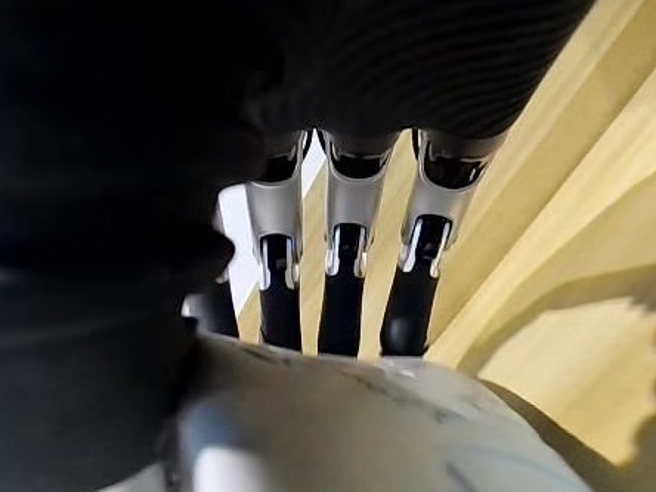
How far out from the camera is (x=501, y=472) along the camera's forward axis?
74mm

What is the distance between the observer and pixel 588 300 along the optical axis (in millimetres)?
157

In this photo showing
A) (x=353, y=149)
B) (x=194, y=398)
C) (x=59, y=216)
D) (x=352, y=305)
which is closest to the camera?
(x=59, y=216)

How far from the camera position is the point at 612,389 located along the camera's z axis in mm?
125

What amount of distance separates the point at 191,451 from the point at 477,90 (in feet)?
0.230

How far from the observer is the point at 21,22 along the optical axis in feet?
0.123

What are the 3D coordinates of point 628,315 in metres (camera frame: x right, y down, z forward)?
(0.092, 0.021, 0.137)

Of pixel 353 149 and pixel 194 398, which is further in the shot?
pixel 353 149

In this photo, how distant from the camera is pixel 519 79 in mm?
73

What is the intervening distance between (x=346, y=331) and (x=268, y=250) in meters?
0.040

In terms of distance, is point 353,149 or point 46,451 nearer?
point 46,451

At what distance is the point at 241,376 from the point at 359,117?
0.153 feet

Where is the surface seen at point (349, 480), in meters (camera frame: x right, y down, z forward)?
(0.003, 0.033, 0.059)

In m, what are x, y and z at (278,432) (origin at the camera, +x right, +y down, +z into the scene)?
(-0.007, 0.028, 0.063)

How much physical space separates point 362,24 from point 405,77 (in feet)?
0.041

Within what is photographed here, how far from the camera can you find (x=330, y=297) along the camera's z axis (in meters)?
0.153

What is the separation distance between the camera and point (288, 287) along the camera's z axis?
14.6cm

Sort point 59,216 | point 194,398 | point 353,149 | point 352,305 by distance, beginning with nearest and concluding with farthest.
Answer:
point 59,216 → point 194,398 → point 353,149 → point 352,305

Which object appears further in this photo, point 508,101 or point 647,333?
point 647,333

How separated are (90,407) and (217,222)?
29 millimetres

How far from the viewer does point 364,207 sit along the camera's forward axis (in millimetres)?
138

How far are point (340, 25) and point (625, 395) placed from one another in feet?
0.399

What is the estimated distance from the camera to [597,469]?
0.112 metres
